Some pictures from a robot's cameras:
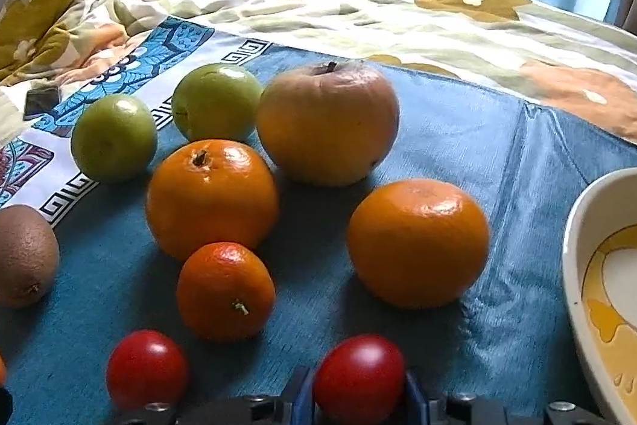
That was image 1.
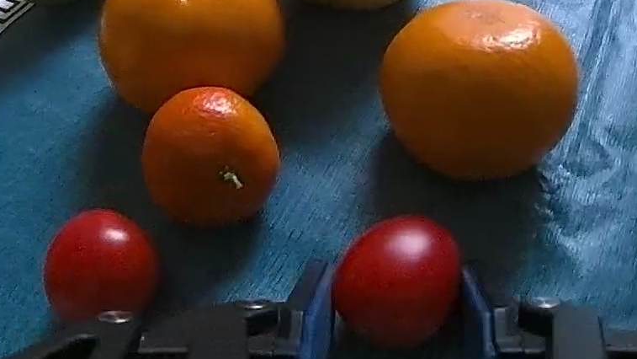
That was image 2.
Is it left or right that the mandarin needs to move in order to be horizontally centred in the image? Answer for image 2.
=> left
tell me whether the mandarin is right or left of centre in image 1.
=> right
